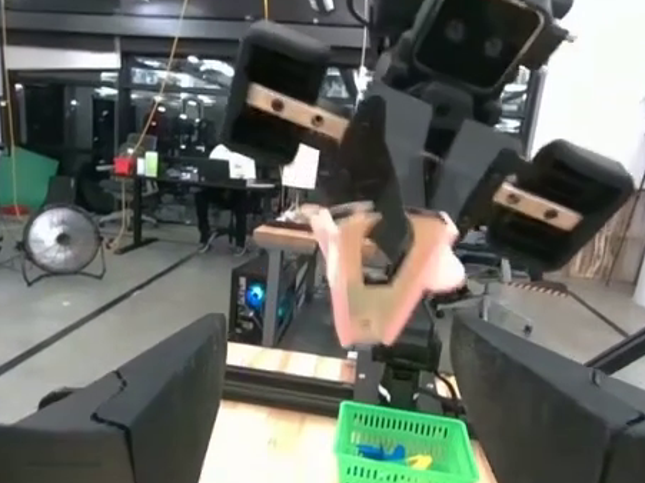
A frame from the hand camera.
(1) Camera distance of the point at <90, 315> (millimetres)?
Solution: 2993 mm
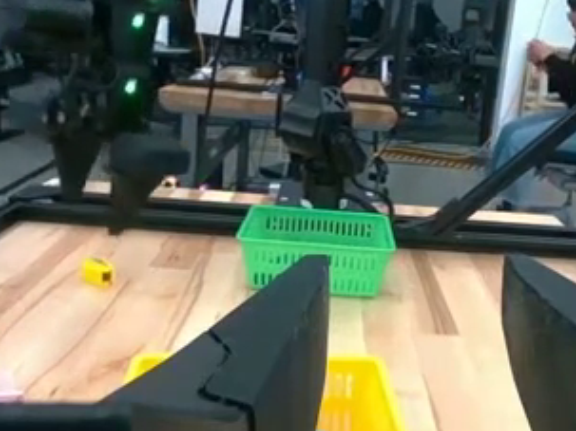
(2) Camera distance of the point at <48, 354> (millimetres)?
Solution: 502 mm
